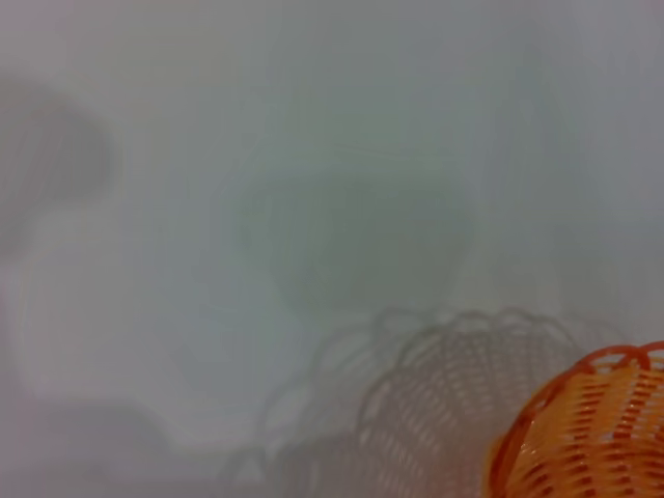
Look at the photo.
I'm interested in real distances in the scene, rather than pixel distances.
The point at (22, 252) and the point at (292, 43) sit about 123 millimetres from each other.
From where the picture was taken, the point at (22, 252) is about 166 millimetres away.
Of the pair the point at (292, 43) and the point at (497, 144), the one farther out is the point at (497, 144).
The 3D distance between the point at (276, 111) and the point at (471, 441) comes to 152 millimetres.
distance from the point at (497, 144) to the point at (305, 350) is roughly 152 millimetres
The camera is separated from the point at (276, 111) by 224 millimetres.
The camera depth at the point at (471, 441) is 258 millimetres.
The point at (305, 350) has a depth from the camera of 215 millimetres.
